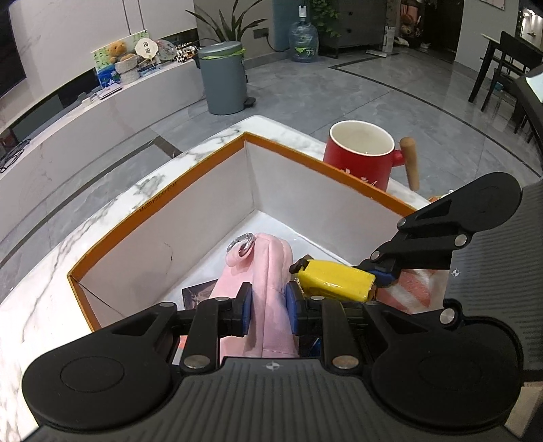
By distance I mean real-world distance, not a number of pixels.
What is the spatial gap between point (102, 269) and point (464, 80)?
3696mm

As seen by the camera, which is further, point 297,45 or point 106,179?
point 297,45

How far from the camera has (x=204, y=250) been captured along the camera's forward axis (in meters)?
0.278

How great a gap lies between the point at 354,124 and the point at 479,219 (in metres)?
0.239

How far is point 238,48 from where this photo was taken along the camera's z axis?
1094 mm

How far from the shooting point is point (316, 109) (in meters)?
1.352

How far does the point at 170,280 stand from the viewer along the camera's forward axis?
0.254 metres

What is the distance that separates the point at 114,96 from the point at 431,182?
168.6 centimetres

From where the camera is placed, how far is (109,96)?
3.568ft

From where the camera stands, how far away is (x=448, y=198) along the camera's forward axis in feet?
0.429

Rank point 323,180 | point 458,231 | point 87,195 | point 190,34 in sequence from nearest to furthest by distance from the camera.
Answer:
point 458,231
point 323,180
point 87,195
point 190,34

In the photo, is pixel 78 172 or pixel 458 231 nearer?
pixel 458 231

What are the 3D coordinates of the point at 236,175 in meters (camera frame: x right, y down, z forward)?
(-0.037, -0.053, 0.263)

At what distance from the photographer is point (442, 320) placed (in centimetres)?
8.9

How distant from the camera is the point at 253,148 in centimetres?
25.6

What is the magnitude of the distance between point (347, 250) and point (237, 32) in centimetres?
181.0

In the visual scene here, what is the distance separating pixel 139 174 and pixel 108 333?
1.198 metres

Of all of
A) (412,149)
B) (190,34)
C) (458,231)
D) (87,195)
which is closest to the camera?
(458,231)

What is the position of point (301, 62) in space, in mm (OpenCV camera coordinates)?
(278, -1512, 1996)

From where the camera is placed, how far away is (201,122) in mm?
1332

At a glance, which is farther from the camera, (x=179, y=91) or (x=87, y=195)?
(x=179, y=91)

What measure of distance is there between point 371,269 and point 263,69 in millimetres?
2202

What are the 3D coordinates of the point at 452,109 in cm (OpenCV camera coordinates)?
(140.5, -89.6, 143.1)
